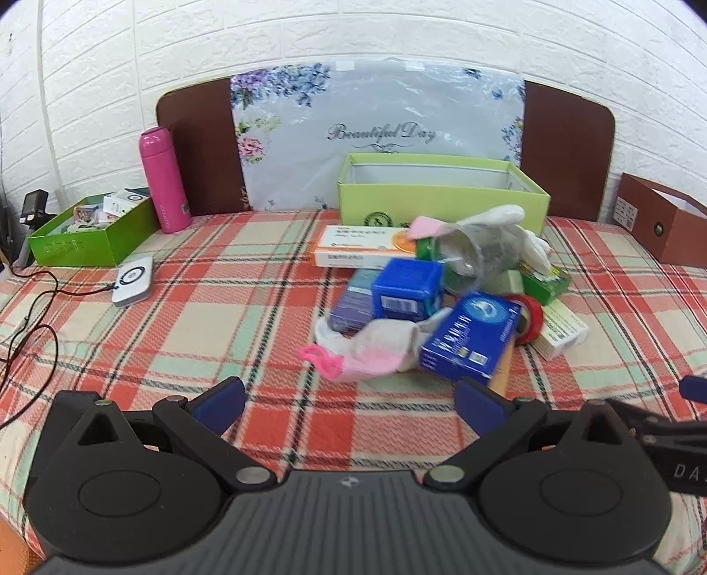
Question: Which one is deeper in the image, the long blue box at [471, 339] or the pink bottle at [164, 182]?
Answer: pink bottle

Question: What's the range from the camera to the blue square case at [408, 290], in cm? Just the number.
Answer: 27.1

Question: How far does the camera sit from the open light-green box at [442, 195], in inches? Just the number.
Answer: 14.8

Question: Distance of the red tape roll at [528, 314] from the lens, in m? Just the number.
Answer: 0.267

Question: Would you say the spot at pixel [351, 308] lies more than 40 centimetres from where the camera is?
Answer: no

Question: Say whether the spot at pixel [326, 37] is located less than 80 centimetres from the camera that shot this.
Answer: yes

